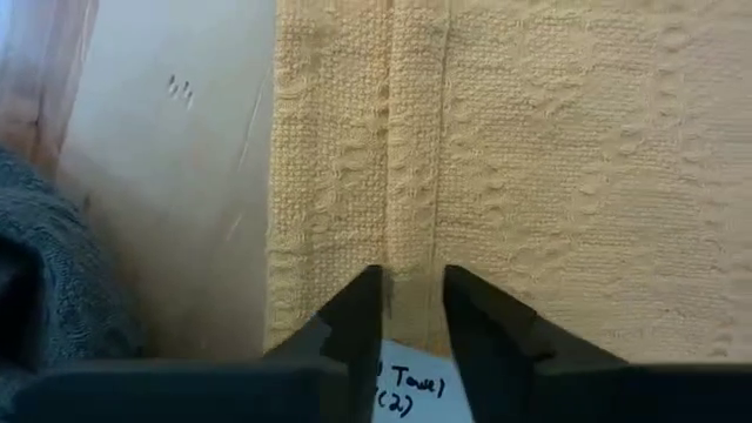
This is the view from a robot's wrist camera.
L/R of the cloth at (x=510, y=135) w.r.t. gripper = Right.
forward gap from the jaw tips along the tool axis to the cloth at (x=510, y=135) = 0.9 cm.
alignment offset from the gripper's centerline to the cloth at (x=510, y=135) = Right by 2.6 cm; up by 4.0 cm.
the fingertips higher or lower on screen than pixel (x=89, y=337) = Higher.
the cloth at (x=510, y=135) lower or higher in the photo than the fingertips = Higher.
